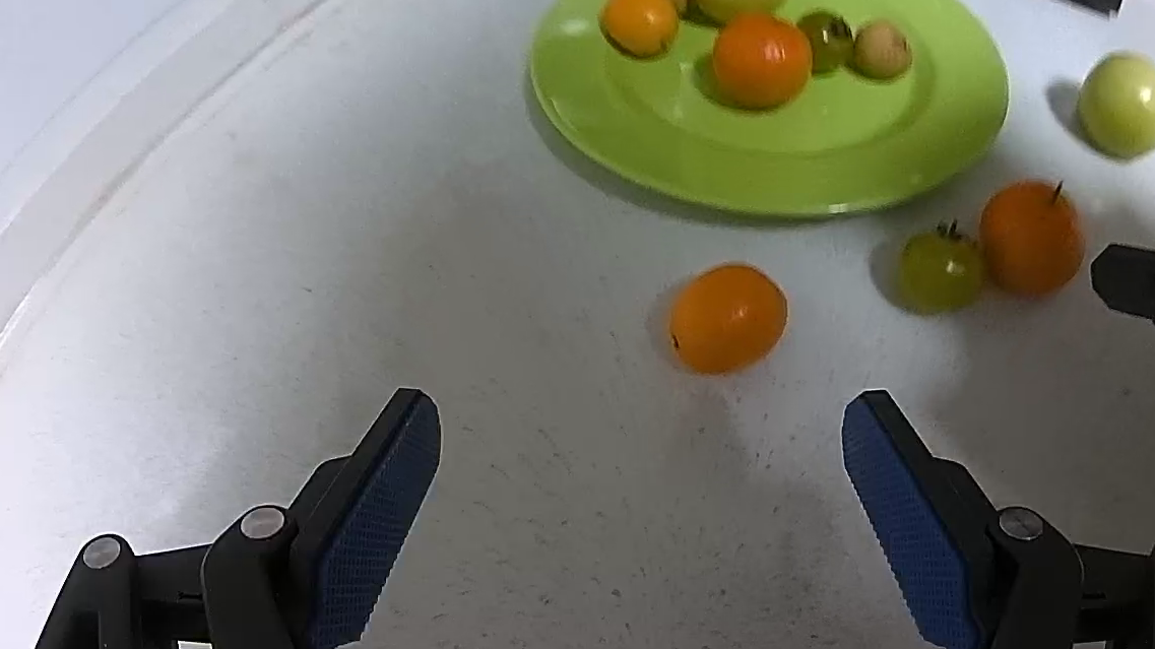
gripper opening for the orange at 729,315: 3.4 cm
the green plate range from camera: 23.6 cm
distance camera to the orange at 729,315: 17.3 cm
